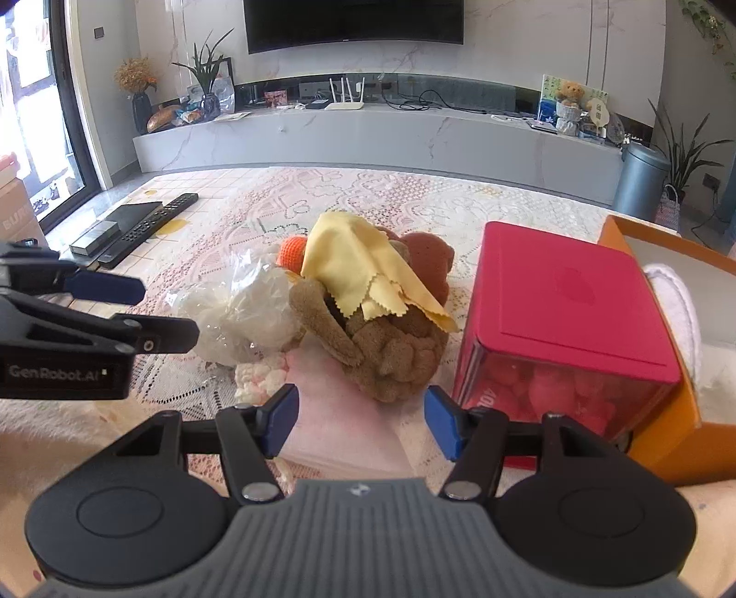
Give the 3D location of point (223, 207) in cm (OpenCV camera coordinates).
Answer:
(-22.6, -16.8, 50.7)

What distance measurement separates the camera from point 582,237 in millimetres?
420

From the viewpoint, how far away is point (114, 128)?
179.8cm

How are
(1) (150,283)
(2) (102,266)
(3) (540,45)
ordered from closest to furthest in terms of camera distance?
1. (1) (150,283)
2. (2) (102,266)
3. (3) (540,45)

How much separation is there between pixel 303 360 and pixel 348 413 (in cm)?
4.8

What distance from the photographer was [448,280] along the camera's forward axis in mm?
353

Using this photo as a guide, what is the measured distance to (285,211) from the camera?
0.480 m

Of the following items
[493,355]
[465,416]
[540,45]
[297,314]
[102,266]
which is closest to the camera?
[465,416]

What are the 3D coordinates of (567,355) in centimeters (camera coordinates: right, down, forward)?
(9.1, 2.0, 13.4)

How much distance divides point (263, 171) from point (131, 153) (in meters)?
2.370

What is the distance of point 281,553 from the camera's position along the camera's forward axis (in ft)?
0.140

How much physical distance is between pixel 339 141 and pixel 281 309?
1675 mm

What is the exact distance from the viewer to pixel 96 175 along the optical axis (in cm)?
190.0

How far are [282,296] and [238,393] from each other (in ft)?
0.237

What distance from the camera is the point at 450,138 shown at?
1.482 meters

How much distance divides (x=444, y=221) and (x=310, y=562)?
0.445 metres

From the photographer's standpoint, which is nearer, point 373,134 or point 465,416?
point 465,416

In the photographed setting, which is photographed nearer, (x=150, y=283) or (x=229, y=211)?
(x=150, y=283)

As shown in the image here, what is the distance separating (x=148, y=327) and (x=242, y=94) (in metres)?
2.278

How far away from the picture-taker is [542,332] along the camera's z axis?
143 millimetres

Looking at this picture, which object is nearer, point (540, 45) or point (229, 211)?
point (229, 211)

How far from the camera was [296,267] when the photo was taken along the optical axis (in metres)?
0.345

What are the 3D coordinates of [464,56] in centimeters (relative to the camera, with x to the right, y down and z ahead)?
(51.8, -131.3, 135.7)
